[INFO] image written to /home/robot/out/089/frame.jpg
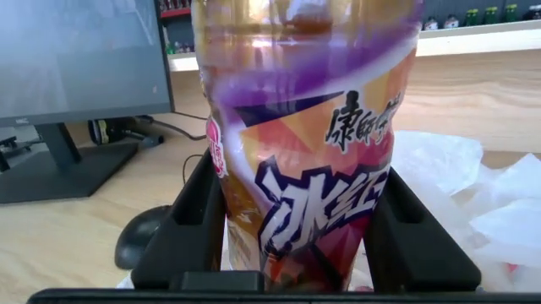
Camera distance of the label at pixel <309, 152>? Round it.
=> The depth at the label at pixel <309, 152> is 0.07 metres.
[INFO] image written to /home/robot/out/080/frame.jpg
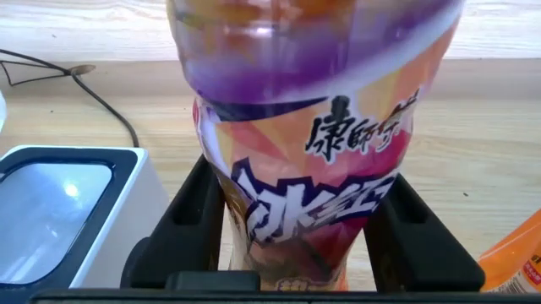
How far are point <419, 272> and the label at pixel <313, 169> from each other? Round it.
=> Going straight from point <419, 272> to the label at pixel <313, 169> covers 0.03 metres.
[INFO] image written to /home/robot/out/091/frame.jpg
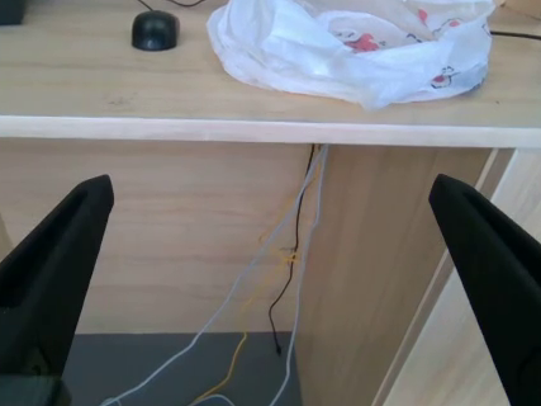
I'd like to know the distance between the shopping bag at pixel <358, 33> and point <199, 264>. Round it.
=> The 3D distance between the shopping bag at pixel <358, 33> and point <199, 264> comes to 0.70 metres.
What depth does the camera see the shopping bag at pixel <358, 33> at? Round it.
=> The shopping bag at pixel <358, 33> is at a depth of 0.49 metres.
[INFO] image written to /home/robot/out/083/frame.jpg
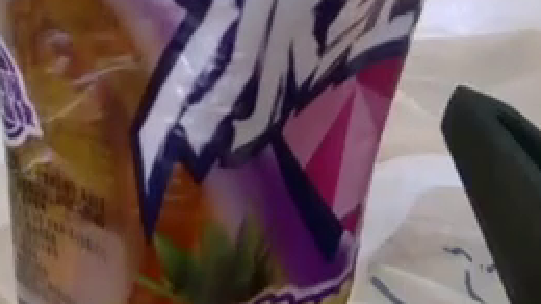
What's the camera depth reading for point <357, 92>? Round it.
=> The distance between the lens and point <357, 92> is 0.08 metres.
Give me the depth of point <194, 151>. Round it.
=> The z-distance from the camera to point <194, 151> is 0.07 metres.
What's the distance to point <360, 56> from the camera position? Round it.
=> Measured from the camera, point <360, 56> is 0.08 metres away.
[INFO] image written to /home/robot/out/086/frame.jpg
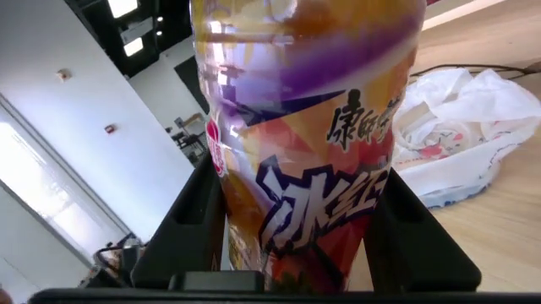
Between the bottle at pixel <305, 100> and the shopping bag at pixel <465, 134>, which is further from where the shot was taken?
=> Comparing how far the shopping bag at pixel <465, 134> and the bottle at pixel <305, 100> are from the camera, the farther is the shopping bag.
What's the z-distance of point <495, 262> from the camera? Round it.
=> In camera coordinates, point <495, 262> has a depth of 0.29 metres.
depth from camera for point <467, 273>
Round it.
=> Point <467, 273> lies at roughly 0.07 metres from the camera.
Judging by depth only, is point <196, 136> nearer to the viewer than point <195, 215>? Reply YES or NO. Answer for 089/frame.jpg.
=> NO
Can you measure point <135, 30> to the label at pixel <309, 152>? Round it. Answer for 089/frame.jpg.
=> The distance of point <135, 30> from the label at pixel <309, 152> is about 0.42 metres.
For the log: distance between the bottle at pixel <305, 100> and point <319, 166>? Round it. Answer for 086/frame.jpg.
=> As the crow flies, the bottle at pixel <305, 100> to point <319, 166> is 0.02 metres.
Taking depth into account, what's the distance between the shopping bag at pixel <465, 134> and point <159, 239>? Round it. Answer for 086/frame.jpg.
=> Taking depth into account, the shopping bag at pixel <465, 134> and point <159, 239> are 0.52 metres apart.
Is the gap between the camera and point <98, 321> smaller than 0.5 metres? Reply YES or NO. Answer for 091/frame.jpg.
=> NO
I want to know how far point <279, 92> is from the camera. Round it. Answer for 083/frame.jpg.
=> From the look of it, point <279, 92> is 0.07 metres from the camera.
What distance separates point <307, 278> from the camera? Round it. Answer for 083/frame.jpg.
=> Looking through the camera, point <307, 278> is about 0.09 metres away.
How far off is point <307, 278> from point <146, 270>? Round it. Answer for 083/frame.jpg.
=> Taking depth into account, point <146, 270> and point <307, 278> are 0.02 metres apart.
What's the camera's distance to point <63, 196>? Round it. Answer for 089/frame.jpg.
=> Point <63, 196> sits 0.41 metres from the camera.
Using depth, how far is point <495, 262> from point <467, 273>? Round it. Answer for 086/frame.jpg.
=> The actual distance between point <495, 262> and point <467, 273> is close to 0.31 metres.
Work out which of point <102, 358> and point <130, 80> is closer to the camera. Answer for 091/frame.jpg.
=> Of the two, point <102, 358> and point <130, 80>, the one nearest the camera is point <130, 80>.
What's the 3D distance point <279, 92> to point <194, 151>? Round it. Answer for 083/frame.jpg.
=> In the real scene, point <279, 92> and point <194, 151> are separated by 0.01 metres, point to point.
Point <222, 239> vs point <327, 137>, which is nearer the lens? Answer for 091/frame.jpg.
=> In the depth comparison of point <222, 239> and point <327, 137>, the closer one is point <327, 137>.
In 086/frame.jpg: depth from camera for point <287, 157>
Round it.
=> Point <287, 157> appears at a camera distance of 0.07 metres.
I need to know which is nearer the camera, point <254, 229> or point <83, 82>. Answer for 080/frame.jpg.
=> Checking point <254, 229> against point <83, 82>, the one with less depth is point <254, 229>.
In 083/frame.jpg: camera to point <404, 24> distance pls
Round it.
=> Seen from the camera, point <404, 24> lies at a depth of 0.08 metres.
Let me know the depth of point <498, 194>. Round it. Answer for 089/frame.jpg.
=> Point <498, 194> is at a depth of 0.18 metres.
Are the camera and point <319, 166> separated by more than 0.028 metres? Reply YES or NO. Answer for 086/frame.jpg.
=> YES
